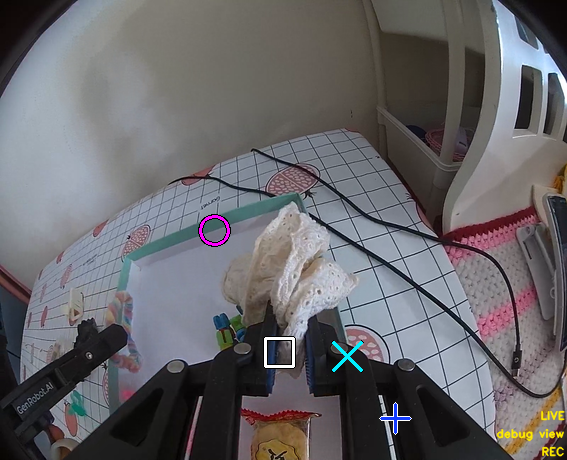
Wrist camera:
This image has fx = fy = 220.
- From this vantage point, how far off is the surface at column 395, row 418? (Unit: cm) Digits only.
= 5.0
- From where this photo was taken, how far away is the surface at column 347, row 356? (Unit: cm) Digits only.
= 7.3
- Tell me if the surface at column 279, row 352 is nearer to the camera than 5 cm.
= no
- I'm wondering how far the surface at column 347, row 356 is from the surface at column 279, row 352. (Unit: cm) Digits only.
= 3.5
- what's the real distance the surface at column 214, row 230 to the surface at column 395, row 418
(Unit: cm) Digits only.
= 22.0
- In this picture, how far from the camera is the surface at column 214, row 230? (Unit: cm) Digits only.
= 22.1
